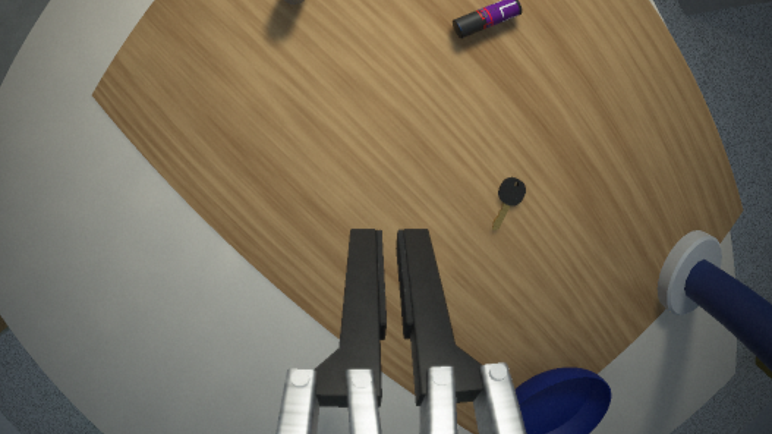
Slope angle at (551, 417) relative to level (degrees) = 0°
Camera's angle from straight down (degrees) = 18°
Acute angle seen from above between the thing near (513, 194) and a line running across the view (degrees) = 67°
